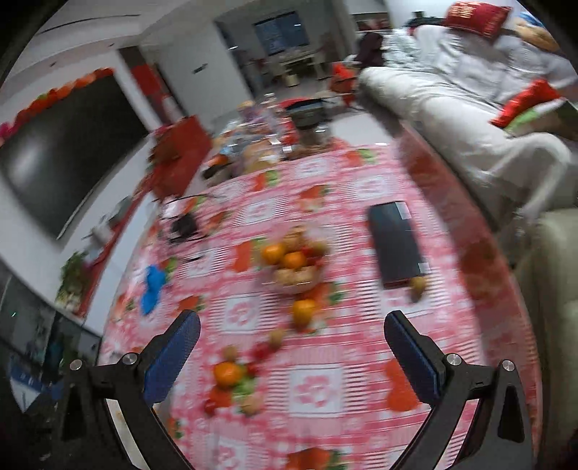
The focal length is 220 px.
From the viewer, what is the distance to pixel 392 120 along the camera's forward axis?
1706 mm

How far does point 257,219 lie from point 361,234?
23.2 centimetres

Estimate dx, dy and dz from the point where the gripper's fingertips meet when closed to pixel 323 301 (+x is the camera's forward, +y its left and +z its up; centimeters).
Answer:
(18.6, -4.6, -4.3)

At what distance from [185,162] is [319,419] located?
2.588 metres

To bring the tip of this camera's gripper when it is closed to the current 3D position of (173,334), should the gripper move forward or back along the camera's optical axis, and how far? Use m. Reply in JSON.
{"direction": "back", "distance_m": 0.048}

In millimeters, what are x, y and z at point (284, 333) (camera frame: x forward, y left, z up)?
(288, 9, -118)

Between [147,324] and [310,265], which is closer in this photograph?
[310,265]

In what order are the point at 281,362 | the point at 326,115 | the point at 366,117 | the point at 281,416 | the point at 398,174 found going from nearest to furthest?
the point at 281,416, the point at 281,362, the point at 398,174, the point at 326,115, the point at 366,117

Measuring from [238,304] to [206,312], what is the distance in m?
0.069

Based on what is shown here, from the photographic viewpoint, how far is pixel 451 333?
0.217 metres

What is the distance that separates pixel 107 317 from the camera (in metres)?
1.227

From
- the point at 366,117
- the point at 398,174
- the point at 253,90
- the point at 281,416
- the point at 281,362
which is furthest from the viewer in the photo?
the point at 253,90

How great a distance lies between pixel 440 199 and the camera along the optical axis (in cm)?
33.4

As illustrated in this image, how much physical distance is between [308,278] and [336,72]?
2466 millimetres

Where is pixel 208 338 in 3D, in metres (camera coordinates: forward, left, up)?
(0.337, 0.140, -0.155)

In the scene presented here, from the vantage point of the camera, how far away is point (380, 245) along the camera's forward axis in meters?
0.329

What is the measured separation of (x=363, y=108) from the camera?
2.051m

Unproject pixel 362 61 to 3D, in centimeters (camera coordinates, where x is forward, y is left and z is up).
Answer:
(169.3, -76.4, 200.0)

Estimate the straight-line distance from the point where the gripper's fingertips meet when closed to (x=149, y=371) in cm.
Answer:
8.8

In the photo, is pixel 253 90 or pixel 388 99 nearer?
pixel 388 99

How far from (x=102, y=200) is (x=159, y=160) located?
0.848m

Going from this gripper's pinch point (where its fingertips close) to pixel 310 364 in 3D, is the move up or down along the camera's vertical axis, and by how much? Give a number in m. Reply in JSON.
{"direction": "down", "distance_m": 0.117}

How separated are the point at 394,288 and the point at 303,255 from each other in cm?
14.6

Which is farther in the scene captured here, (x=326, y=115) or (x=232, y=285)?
(x=326, y=115)

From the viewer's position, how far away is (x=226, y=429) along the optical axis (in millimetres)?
229

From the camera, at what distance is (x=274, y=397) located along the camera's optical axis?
9.74 inches

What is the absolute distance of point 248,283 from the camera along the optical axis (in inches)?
15.11
